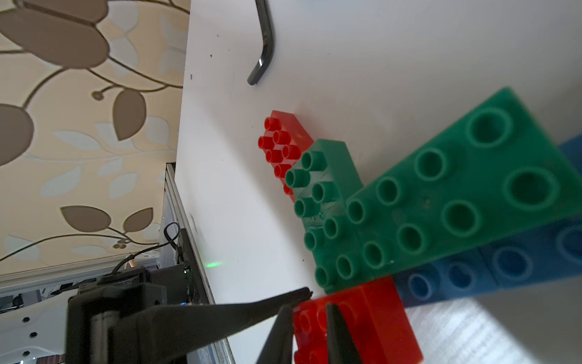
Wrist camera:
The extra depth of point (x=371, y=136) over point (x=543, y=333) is 0.051 metres.
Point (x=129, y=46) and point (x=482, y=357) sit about 0.614 metres from each other.
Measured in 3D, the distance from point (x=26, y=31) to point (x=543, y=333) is 0.656 metres.
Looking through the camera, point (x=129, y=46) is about 0.467 metres away.
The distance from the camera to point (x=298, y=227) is 0.178 metres.
